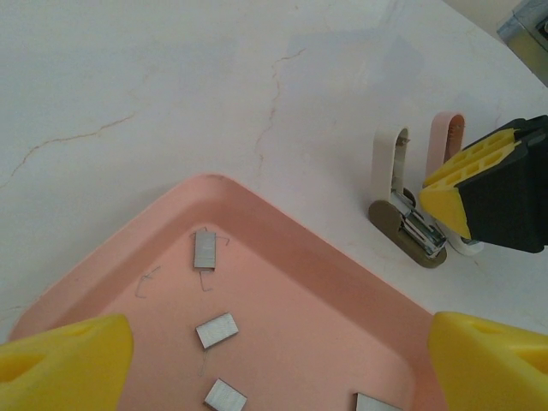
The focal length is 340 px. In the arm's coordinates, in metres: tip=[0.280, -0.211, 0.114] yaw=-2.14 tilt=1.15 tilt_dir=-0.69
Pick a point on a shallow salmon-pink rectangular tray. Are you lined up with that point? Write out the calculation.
Shallow salmon-pink rectangular tray: at (328, 333)
Where the gripper would land, going straight down: (231, 393)
Error right in the image ≈ 0.055 m
Error up in the image ≈ 0.035 m
Image right, in the arm's axes = (cos(yaw), sin(yaw)) = (cos(-2.14), sin(-2.14)) = (-0.539, -0.842)
Image up, in the arm's axes = (-sin(yaw), cos(yaw)) = (0.842, -0.539)
Move = error right × image right + error up × image up = 0.055 × (-0.539, -0.842) + 0.035 × (0.842, -0.539) = (0.000, -0.065) m
New position = tip + move = (0.280, -0.211) + (0.000, -0.065) = (0.280, -0.276) m
Distance to move = √(0.000² + (-0.065)²) = 0.065 m
Lined up (within 0.02 m)? 0.065 ≥ 0.02, so no
